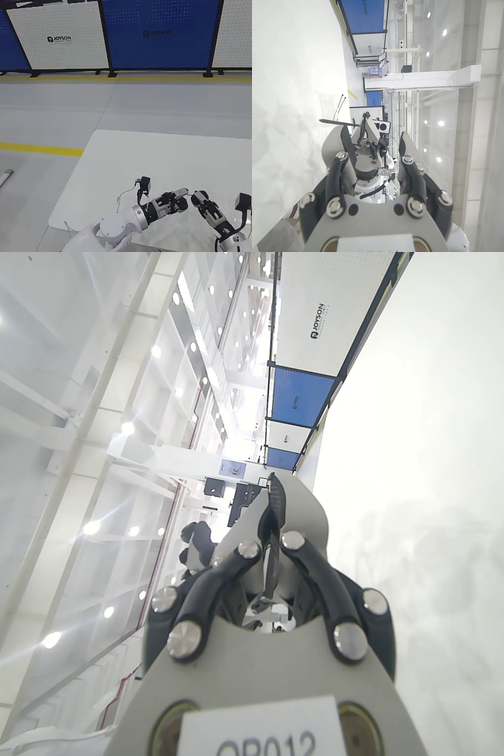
**Question:** The spot at column 130, row 441 — depth?
**Answer:** around 5.41 m

**Question:** Which is the more faraway one, the spot at column 88, row 504 or the spot at column 114, row 699?
**Answer:** the spot at column 114, row 699

**Question:** how about the spot at column 65, row 268, is it farther than 2 m from the camera
**Answer:** yes

